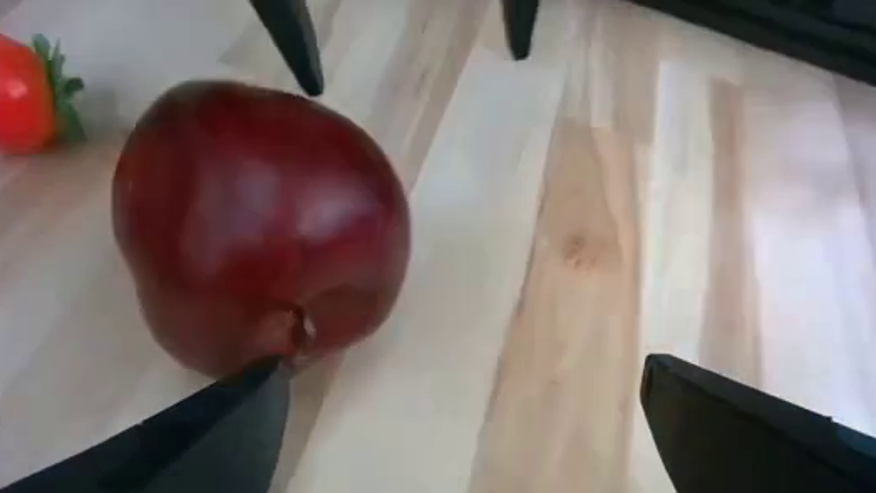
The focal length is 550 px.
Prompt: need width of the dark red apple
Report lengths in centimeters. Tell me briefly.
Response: It's about 6.2 centimetres across.

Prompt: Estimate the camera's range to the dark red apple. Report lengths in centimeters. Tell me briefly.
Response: Around 10.5 centimetres.

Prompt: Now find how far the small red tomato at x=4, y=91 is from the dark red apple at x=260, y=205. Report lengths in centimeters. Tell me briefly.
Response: About 10.6 centimetres, straight-line.

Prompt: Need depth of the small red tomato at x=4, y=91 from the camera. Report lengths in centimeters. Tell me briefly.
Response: Looks like 15.1 centimetres.

